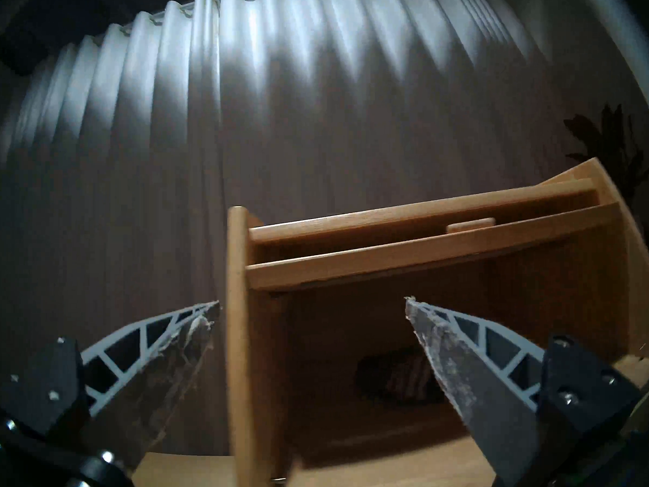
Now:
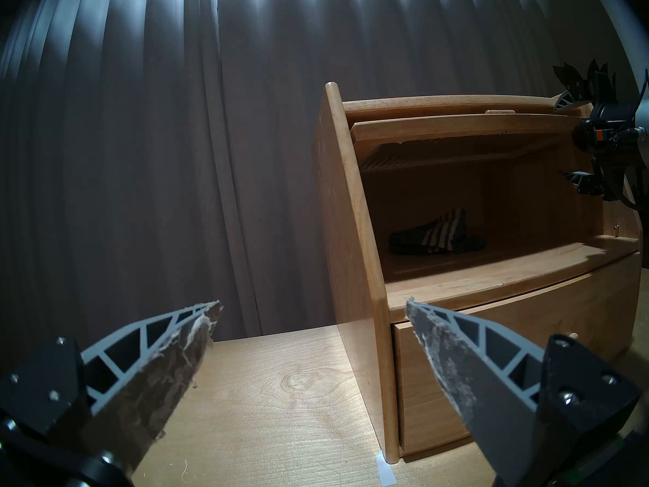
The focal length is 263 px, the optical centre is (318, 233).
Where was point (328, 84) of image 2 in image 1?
[235, 210]
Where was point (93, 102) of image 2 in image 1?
[101, 182]
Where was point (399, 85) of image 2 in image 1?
[398, 159]
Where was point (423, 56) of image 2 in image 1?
[422, 127]
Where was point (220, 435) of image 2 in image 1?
out of view
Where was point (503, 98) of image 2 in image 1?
[476, 198]
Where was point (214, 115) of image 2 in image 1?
[212, 198]
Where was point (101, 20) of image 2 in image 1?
[112, 101]
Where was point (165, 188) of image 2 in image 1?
[161, 270]
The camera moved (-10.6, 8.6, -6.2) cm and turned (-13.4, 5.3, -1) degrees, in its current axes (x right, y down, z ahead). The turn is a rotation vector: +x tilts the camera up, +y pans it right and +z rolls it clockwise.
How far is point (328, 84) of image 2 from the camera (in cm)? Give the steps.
Same point in image 1: (235, 210)
Lens distortion: small
With the camera's turn undone = (235, 210) rotated by (13.4, -5.3, 1) degrees = (203, 142)
Parallax in x = 203 - 328 = -125 px
Pixels from centre = 203 - 318 = -115 px
Depth = (focal length × move right - pixels from centre × move ahead) / parallax = (263 × (-10.6) - (-115) × (-6.2)) / (-125) = (-2787.8 - 713) / (-125) = -3500.8 / (-125) = 28.0 cm
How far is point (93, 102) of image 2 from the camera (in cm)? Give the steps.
Same point in image 1: (101, 182)
Lens distortion: too large to triangulate
Depth by eye ≈ 97.8 cm
